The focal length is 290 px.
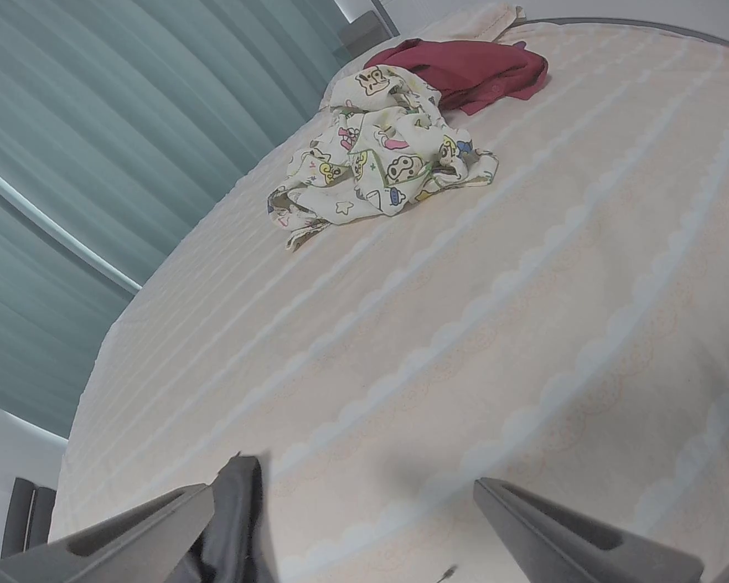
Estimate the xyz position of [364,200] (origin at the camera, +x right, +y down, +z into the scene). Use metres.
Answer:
(0.001, -0.106, 0.335)

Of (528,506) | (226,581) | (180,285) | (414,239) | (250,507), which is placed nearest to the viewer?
(528,506)

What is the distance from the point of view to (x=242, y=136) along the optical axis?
50.92 inches

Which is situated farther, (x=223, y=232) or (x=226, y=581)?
(x=223, y=232)

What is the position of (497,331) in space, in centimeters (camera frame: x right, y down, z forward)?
(8.6, 2.4, 17.6)

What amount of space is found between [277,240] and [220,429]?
301 mm

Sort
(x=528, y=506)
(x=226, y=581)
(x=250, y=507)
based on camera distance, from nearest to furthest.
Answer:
1. (x=528, y=506)
2. (x=226, y=581)
3. (x=250, y=507)

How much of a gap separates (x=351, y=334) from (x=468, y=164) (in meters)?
0.204

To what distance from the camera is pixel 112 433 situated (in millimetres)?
397

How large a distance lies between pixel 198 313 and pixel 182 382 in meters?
0.151

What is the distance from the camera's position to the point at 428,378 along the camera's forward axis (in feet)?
0.589

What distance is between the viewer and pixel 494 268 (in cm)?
20.8

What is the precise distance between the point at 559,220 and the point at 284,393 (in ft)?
0.882

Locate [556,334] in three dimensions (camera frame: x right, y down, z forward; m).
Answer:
(0.115, 0.022, 0.154)

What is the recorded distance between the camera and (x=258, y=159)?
1383 mm

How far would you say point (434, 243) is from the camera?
257 mm

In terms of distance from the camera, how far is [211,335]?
379mm

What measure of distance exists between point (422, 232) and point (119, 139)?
154.3 cm

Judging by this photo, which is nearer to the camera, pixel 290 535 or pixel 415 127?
pixel 290 535

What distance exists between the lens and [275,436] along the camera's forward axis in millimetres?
208

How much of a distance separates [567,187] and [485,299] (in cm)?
13.4

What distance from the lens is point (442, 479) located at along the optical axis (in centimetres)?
13.4

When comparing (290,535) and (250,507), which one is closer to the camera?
(290,535)
